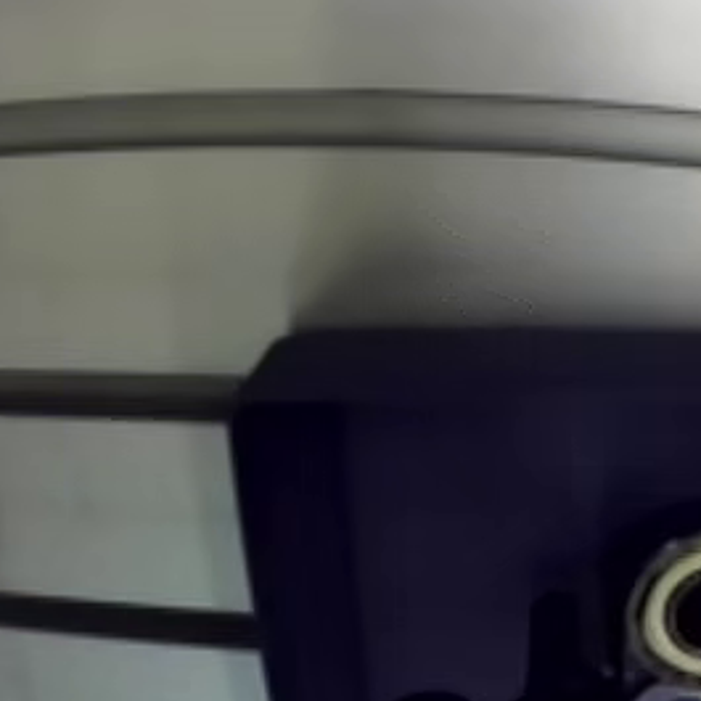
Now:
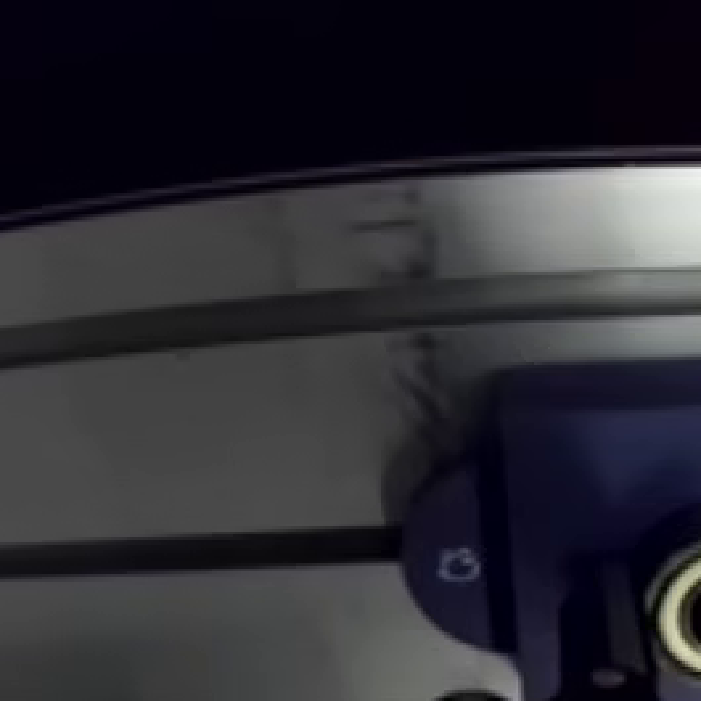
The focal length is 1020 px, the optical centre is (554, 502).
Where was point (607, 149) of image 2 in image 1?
out of view
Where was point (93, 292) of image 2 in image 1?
out of view
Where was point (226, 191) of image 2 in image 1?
out of view
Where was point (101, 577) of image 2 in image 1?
out of view
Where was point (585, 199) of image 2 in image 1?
out of view
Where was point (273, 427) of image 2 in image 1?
out of view
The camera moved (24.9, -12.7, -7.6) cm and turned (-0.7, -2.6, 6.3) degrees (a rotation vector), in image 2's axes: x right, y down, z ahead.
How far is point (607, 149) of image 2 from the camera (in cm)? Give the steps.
Match in image 1: out of view, so can't triangulate
Depth ~ 17.4 cm
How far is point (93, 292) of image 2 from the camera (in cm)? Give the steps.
Match in image 1: out of view, so can't triangulate
Depth ~ 18.0 cm
